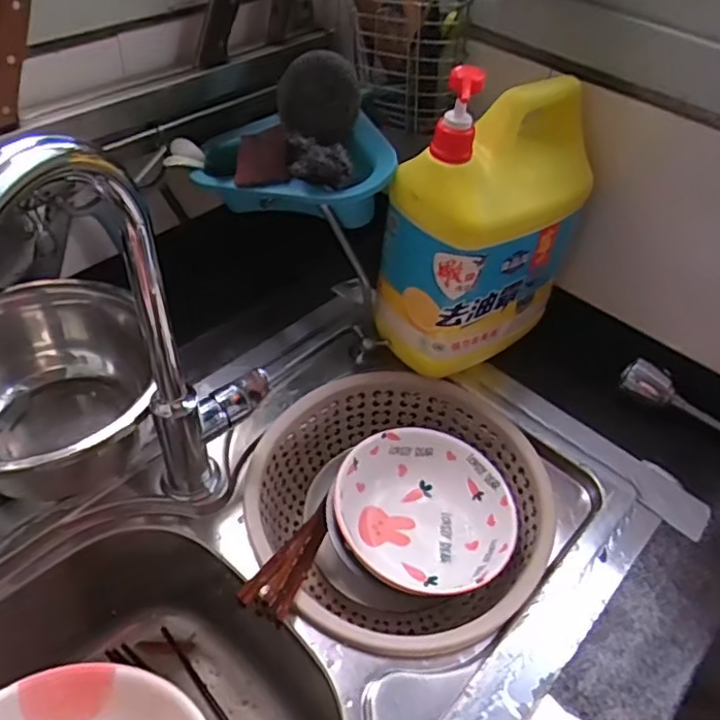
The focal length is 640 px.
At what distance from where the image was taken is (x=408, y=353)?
704 mm

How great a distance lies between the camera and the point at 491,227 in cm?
58.0

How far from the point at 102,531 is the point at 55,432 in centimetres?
14.6

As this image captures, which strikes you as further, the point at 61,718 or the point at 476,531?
the point at 476,531

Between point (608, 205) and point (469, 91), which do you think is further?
point (608, 205)

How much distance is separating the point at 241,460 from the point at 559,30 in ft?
1.790

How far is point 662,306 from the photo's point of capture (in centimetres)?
84.3

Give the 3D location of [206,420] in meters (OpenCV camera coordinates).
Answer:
(-0.139, 0.055, 0.576)

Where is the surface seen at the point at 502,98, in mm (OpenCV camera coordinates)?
(130, -237, 578)

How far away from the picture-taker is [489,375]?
74.8cm

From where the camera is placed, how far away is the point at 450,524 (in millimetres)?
645

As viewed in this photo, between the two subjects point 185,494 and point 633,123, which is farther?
point 633,123

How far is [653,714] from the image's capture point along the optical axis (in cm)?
50.6

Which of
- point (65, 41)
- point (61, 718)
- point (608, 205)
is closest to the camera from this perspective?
point (61, 718)

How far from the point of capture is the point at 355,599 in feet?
2.115

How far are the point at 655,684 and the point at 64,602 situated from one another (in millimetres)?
582

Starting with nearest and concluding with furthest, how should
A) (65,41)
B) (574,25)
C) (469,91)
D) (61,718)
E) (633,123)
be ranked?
(61,718)
(469,91)
(65,41)
(574,25)
(633,123)

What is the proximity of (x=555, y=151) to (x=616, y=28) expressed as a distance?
0.428 feet

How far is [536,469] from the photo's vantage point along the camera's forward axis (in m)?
0.660

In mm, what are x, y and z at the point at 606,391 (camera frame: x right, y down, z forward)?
(281, 36, 728)

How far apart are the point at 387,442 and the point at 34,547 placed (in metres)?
0.339

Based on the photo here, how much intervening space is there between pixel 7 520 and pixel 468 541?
44.6 centimetres

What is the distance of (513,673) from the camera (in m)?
0.515
